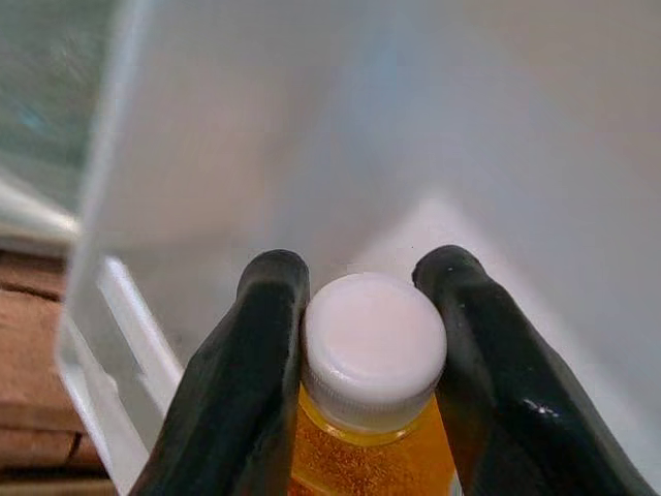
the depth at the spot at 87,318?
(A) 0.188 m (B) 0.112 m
A
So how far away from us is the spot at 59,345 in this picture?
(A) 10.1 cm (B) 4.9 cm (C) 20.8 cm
C
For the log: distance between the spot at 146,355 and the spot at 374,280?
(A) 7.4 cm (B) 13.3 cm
B
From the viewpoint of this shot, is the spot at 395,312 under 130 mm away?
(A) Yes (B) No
A
